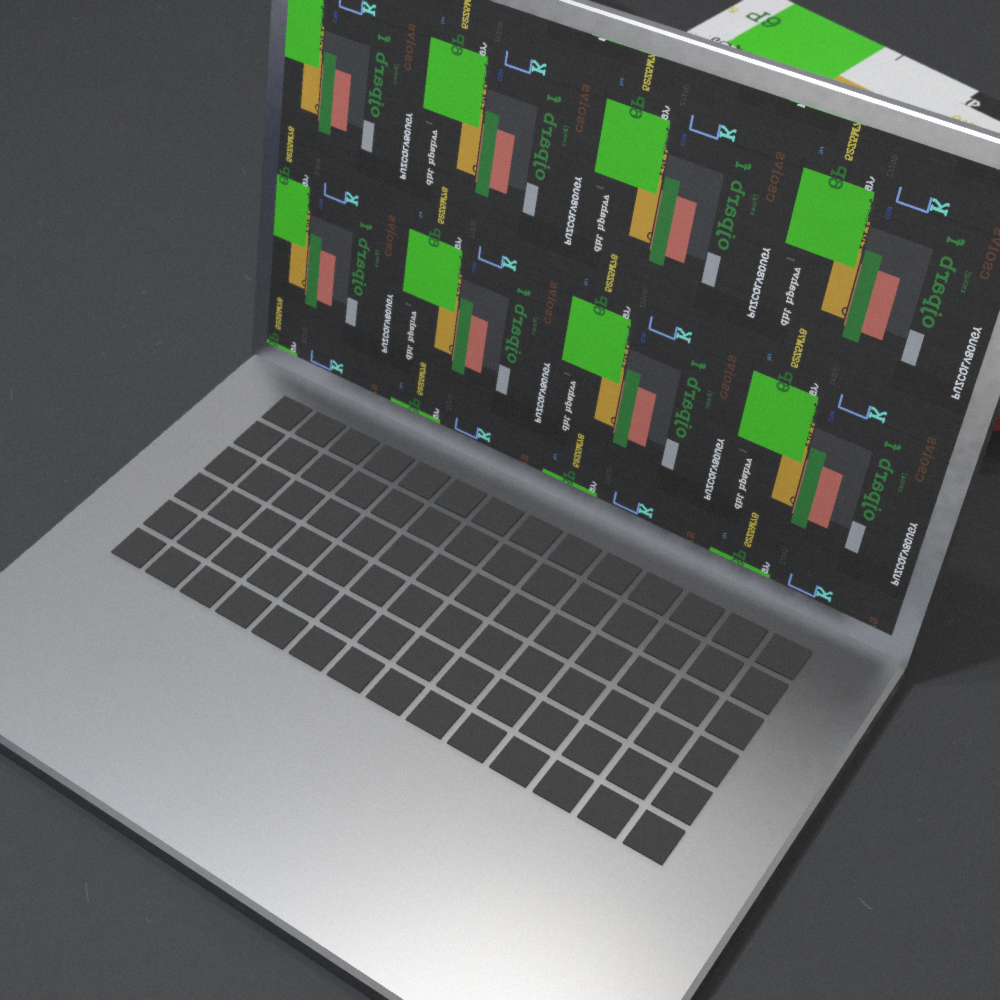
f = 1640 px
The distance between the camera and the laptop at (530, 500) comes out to 68.6 cm.
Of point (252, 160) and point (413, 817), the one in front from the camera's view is point (413, 817).
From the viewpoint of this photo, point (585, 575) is 65.6 cm away.
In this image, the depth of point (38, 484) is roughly 71.9 cm.
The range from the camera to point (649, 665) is 62.3 cm.
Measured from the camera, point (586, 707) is 61.1 cm away.
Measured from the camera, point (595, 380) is 65.1 cm away.
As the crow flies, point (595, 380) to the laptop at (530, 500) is 6.4 cm.
